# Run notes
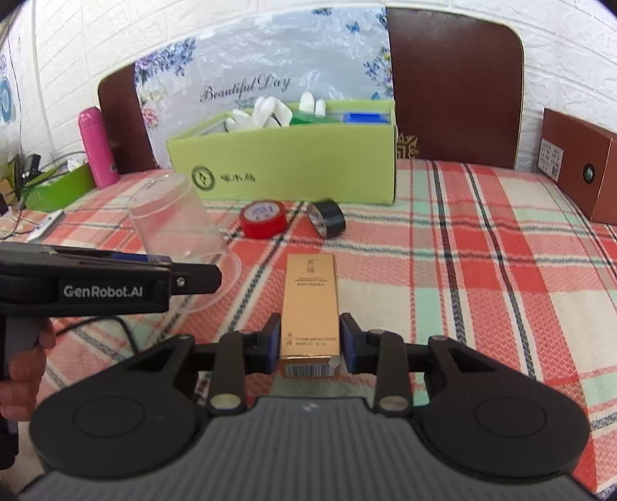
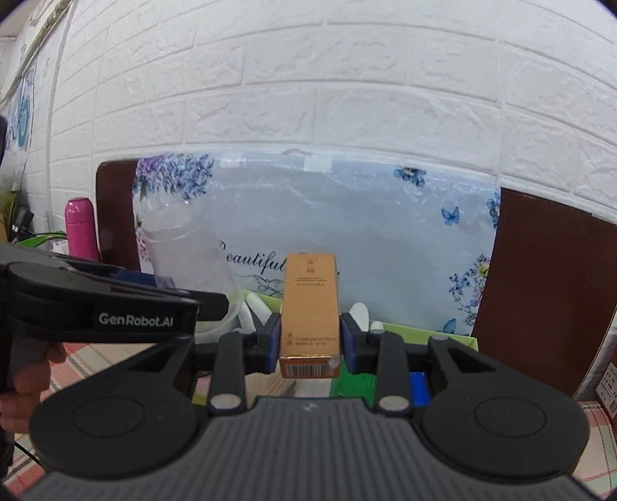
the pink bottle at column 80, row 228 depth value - 0.391 m
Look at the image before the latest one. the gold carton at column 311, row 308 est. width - 0.026 m
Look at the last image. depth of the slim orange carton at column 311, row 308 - 0.135 m
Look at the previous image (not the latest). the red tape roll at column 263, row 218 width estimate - 0.045 m
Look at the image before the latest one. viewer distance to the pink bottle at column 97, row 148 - 0.486 m
